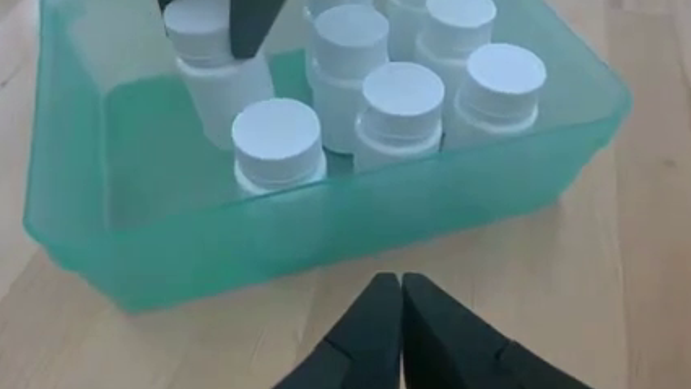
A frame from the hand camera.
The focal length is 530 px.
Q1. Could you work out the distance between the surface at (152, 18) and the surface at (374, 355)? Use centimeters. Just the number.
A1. 30.1

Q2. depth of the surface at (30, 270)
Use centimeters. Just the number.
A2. 25.4

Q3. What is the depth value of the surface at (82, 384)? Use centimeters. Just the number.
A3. 21.8

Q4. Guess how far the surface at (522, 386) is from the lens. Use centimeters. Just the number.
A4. 6.4

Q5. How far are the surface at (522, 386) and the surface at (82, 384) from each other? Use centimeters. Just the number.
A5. 21.1

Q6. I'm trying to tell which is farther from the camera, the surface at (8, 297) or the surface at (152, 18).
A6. surface at (152, 18)

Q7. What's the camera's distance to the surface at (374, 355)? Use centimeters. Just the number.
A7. 7.3

